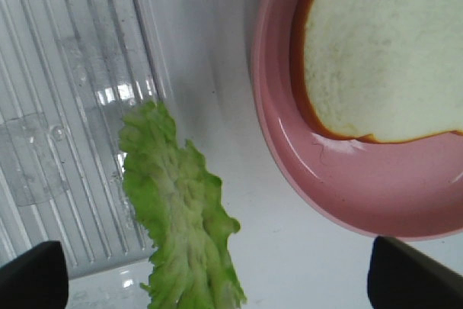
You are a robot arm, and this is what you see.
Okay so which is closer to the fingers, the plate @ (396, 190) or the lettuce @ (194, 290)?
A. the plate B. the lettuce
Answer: B
